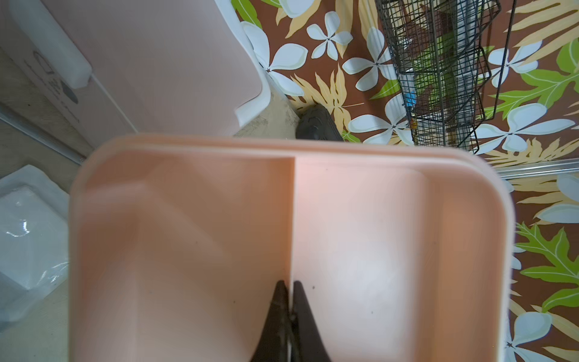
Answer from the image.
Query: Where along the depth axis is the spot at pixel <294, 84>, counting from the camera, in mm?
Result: It's roughly 562 millimeters from the lens.
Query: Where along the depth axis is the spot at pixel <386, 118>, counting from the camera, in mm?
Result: It's roughly 620 millimeters from the lens.
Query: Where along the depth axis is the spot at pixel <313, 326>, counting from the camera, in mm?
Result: It's roughly 68 millimeters from the lens.
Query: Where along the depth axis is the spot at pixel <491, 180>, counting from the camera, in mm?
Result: It's roughly 73 millimeters from the lens.
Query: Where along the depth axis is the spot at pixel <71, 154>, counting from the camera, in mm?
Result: It's roughly 214 millimeters from the lens.
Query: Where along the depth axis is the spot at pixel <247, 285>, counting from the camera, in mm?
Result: It's roughly 109 millimeters from the lens.
